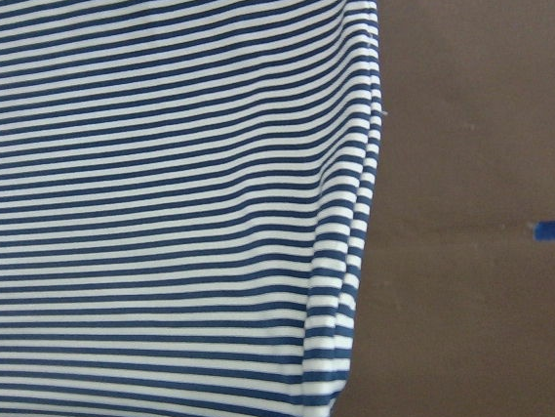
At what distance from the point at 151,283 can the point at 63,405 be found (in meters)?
0.064

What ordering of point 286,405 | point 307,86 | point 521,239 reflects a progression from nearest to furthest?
point 286,405
point 307,86
point 521,239

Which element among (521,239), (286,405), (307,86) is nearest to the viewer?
(286,405)

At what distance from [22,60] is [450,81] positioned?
0.230 m

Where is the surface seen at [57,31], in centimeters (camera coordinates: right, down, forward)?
(-12.3, -9.8, 24.9)

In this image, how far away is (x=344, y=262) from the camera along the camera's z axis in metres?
0.157

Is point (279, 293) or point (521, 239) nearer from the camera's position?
point (279, 293)

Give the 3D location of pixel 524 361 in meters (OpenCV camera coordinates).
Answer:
(0.127, 0.079, 0.234)

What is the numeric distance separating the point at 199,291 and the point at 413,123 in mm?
131

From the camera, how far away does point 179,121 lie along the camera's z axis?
228 millimetres

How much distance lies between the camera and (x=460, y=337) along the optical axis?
9.23 inches

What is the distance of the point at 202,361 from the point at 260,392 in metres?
0.027

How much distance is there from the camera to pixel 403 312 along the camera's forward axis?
24.0cm

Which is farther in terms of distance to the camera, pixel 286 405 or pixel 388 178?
pixel 388 178

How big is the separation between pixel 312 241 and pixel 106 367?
10.4cm

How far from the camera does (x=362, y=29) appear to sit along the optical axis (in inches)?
7.75

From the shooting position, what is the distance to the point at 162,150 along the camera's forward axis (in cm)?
22.5

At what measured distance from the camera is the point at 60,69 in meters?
0.248

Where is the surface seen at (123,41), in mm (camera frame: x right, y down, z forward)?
(-84, -91, 244)

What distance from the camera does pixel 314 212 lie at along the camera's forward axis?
188 mm

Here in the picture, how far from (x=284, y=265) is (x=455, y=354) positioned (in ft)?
0.374

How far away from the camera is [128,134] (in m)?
0.232
